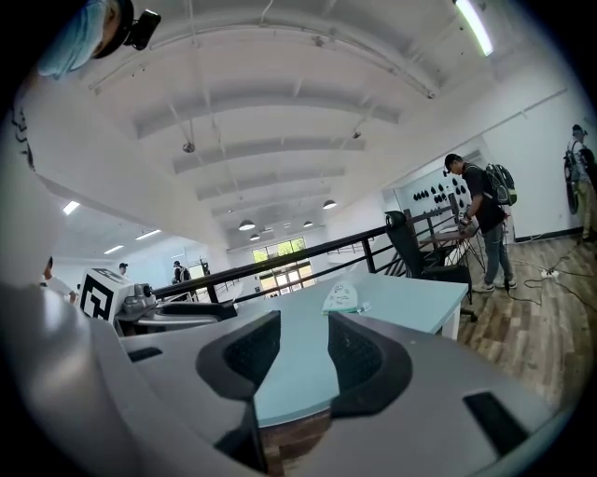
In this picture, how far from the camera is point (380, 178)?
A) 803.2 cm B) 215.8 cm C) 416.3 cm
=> C)
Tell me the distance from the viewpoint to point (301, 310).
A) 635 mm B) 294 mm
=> A)
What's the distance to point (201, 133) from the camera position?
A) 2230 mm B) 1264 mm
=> A)
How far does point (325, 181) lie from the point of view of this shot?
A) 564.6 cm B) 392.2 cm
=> A)
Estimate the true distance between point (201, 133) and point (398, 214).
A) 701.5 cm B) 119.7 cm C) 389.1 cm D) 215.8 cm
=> C)
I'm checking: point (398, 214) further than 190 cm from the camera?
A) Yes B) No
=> B)
